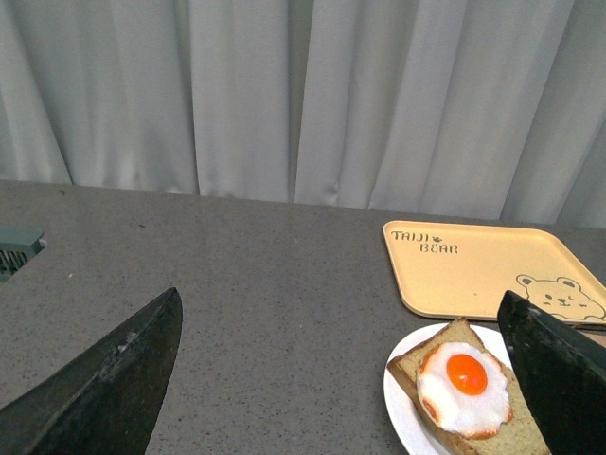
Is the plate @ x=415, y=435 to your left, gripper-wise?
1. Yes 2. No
2
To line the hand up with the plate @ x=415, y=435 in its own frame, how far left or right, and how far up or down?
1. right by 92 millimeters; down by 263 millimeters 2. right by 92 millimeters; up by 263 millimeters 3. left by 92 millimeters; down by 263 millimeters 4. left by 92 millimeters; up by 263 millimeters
1
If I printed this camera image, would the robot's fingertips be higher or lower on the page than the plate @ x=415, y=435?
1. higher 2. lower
1
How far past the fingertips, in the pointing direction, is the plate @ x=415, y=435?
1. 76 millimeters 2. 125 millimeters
2
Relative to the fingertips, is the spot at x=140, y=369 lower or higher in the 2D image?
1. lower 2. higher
1
